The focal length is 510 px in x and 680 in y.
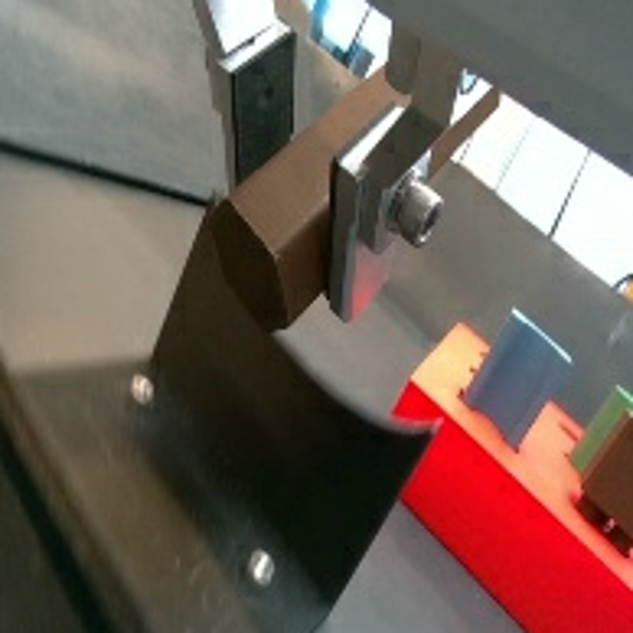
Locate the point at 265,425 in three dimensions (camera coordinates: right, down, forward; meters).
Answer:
(-0.021, 0.033, 0.206)

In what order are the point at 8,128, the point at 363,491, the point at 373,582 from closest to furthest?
the point at 363,491
the point at 373,582
the point at 8,128

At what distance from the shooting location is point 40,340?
0.210m

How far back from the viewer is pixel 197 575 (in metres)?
0.165

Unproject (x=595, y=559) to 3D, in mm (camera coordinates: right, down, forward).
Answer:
(141, 93, 265)

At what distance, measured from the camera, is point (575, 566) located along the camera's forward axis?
0.268 meters

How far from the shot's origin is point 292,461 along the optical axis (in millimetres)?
200

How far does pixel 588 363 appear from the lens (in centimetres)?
53.5

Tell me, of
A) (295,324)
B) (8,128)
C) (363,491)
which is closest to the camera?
(363,491)

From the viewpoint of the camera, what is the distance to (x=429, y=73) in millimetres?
103

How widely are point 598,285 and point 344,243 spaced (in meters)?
0.506

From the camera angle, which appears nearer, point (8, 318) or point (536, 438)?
point (8, 318)

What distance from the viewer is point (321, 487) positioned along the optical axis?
0.637ft

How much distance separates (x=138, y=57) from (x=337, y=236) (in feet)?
1.183

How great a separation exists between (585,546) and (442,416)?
0.085 meters

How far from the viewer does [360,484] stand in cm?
18.6

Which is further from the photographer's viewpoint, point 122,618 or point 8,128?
point 8,128

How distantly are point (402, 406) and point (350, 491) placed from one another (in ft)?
0.372

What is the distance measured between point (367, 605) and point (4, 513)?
0.472 ft

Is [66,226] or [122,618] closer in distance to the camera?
[122,618]

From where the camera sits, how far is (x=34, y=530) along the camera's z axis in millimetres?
149

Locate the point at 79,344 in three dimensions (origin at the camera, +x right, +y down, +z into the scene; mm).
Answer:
(-107, 9, 224)

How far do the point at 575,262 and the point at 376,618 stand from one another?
43.9 cm
